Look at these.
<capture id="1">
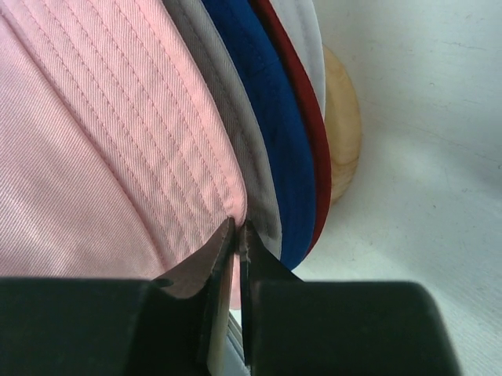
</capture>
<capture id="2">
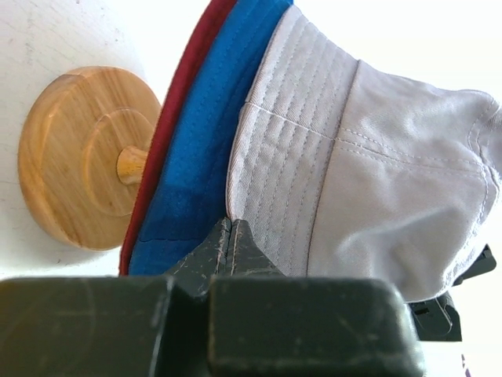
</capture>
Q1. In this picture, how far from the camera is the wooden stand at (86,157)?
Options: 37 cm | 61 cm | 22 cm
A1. 22 cm

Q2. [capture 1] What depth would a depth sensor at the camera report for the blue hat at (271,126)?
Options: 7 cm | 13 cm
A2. 13 cm

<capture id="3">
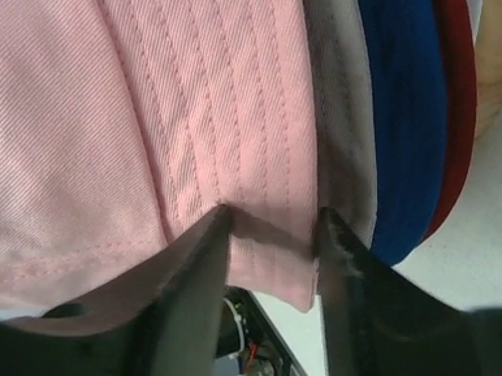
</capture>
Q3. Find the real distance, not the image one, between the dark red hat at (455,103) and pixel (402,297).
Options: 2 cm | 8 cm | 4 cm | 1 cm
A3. 8 cm

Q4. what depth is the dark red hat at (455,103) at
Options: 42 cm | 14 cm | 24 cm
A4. 14 cm

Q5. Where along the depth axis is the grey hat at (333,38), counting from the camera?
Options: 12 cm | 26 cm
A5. 12 cm

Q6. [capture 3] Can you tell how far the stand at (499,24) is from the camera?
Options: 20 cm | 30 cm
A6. 20 cm

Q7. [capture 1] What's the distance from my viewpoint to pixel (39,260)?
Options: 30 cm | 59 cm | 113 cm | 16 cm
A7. 16 cm

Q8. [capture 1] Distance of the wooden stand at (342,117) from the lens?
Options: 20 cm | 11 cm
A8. 20 cm

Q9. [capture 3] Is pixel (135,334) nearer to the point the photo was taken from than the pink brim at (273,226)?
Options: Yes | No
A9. Yes

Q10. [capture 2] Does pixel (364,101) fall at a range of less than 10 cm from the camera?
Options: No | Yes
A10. No

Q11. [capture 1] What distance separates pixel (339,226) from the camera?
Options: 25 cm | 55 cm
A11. 25 cm

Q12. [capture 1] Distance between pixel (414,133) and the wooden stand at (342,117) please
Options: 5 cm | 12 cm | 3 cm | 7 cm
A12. 5 cm

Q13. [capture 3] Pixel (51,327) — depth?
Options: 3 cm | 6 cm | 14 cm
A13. 6 cm

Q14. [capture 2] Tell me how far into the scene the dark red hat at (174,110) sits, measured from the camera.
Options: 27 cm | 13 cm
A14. 13 cm

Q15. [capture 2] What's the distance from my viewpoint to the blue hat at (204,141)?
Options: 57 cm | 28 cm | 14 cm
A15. 14 cm

